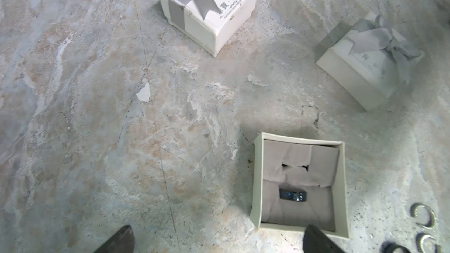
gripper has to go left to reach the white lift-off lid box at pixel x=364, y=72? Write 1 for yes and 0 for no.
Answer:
0
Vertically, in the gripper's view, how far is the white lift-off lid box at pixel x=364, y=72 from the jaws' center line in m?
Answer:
up: 0.053
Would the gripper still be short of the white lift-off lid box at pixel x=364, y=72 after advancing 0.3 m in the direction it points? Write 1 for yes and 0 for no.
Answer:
0
